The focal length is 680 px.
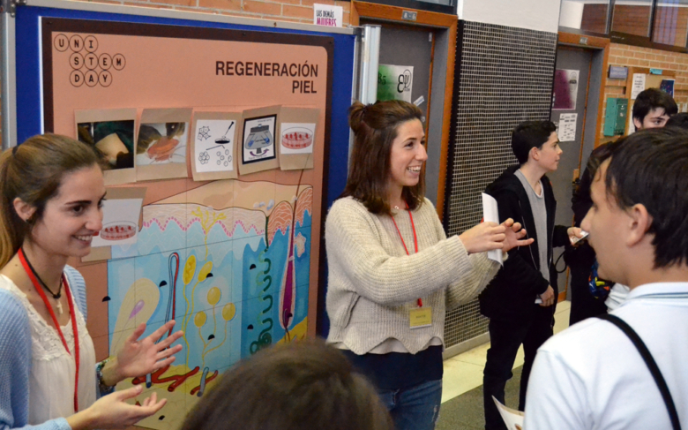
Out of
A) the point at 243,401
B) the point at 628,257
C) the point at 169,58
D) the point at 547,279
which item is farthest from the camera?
the point at 547,279

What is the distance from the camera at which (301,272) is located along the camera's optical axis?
3.07m

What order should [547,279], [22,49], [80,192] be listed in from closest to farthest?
[80,192]
[22,49]
[547,279]

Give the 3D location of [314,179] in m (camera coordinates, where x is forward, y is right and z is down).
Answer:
(3.05, -0.13, -0.16)

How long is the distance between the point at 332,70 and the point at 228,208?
817 millimetres

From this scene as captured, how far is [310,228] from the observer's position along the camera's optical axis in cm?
309

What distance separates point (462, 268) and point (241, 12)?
4.81 ft

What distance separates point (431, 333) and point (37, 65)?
156cm

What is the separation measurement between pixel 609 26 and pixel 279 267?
4.75 m

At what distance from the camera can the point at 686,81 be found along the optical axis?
797 centimetres

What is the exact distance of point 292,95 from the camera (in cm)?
290

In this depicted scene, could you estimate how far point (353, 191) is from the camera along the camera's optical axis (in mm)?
2443

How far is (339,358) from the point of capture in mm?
821

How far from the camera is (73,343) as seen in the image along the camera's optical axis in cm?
170

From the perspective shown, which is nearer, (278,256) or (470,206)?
(278,256)

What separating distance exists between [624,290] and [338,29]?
1.66 metres

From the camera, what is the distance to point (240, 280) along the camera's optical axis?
2812mm

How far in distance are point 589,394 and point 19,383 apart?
1198mm

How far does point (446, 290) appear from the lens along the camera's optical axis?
2.53m

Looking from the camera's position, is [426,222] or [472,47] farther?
[472,47]

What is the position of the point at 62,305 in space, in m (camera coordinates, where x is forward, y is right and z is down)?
(1.73, -0.72, 0.23)

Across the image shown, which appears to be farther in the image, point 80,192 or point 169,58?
point 169,58

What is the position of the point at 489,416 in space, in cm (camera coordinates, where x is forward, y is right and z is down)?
(362, 78, 107)
